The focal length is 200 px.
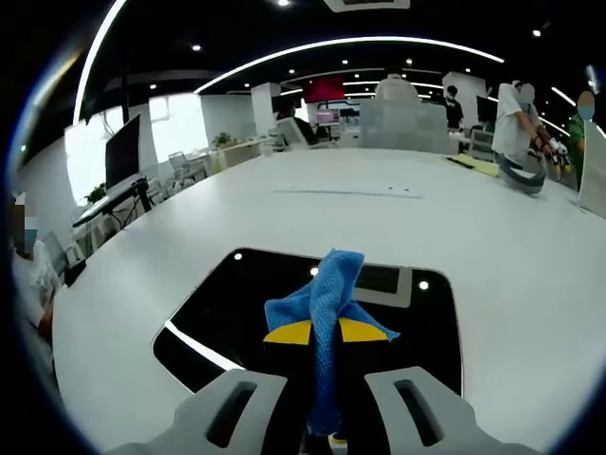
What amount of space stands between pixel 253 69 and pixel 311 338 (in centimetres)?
575.9

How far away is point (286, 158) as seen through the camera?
0.798m

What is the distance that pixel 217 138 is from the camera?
11.331ft

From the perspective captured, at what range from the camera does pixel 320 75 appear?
15.621 feet

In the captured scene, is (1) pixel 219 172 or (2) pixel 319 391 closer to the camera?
(2) pixel 319 391

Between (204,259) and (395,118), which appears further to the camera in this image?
(395,118)

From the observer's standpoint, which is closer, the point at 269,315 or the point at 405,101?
the point at 269,315

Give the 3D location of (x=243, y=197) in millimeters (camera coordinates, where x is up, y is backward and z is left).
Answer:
(77, -410, 158)

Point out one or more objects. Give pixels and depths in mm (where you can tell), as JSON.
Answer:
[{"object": "mirror", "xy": [237, 313]}, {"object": "blue cloth", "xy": [322, 313], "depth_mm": 104}, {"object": "white table", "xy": [530, 284]}]

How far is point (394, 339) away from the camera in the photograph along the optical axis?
11.2 cm

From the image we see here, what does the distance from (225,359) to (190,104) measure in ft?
19.427

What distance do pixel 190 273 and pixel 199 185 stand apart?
556 mm

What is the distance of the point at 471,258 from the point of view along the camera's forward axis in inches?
6.68

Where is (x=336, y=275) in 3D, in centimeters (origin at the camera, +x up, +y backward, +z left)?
(-2.7, -12.6, -1.3)

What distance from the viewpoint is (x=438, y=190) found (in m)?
0.344

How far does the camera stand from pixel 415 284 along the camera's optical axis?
15.0 cm

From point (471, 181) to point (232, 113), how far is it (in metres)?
6.489

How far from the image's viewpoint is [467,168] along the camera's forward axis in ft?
1.683
